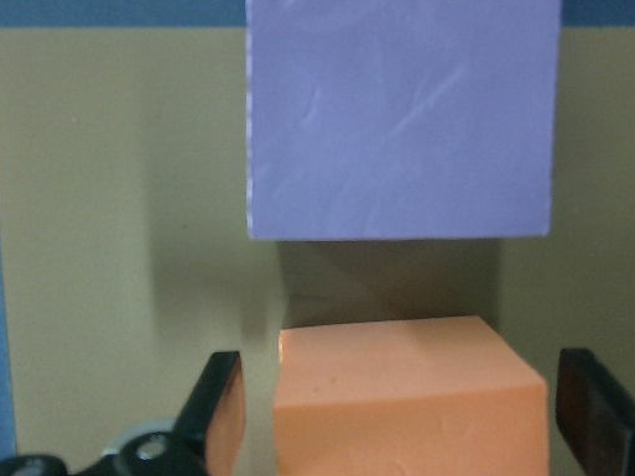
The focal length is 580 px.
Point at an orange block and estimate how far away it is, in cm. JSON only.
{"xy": [411, 422], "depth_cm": 12.1}
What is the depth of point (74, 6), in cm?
16.5
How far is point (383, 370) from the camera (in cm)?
13.6
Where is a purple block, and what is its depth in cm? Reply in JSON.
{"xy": [402, 51], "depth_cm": 11.3}
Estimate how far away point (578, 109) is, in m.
0.177
